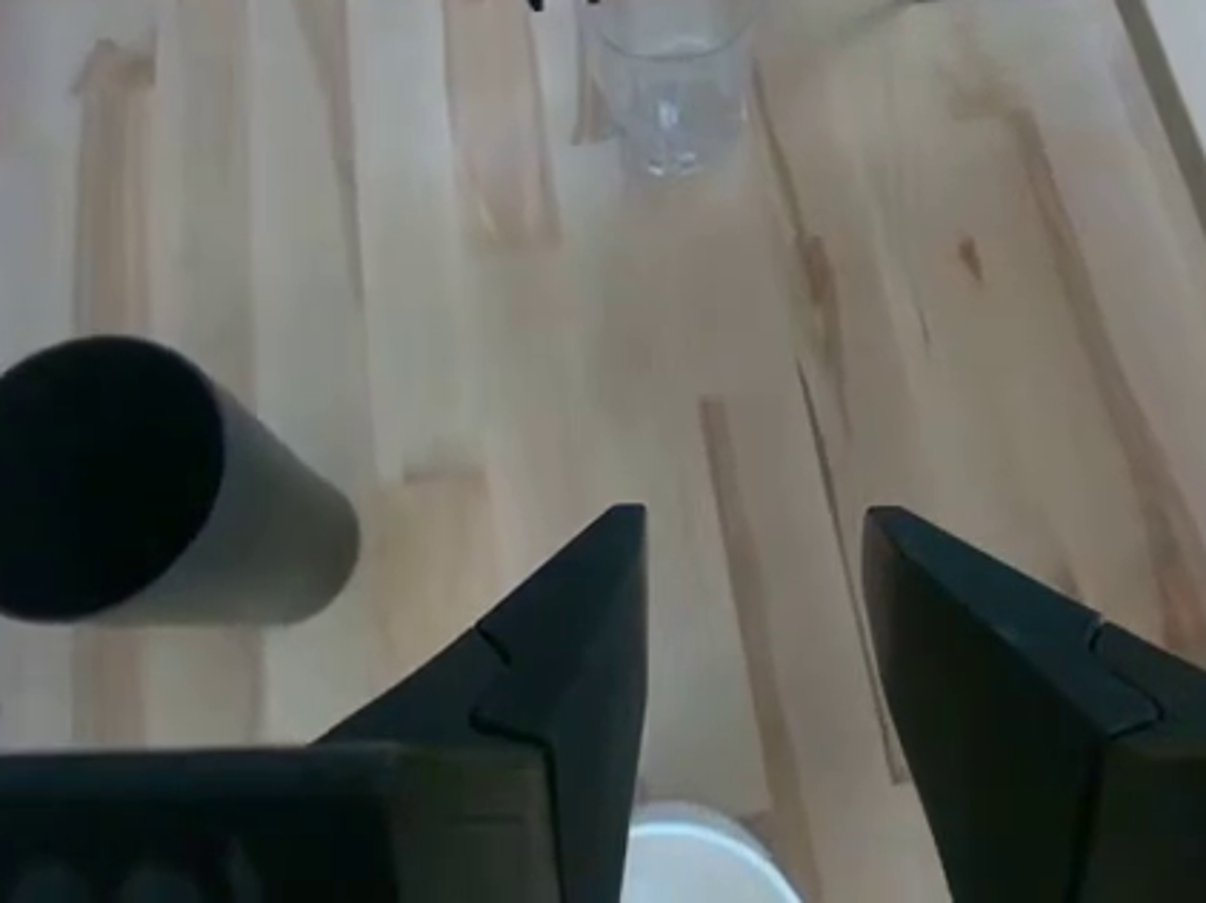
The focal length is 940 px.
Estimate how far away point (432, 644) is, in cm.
35.3
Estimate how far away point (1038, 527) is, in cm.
36.7
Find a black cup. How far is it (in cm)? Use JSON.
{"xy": [132, 512], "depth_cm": 30.1}
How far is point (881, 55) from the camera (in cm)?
43.7
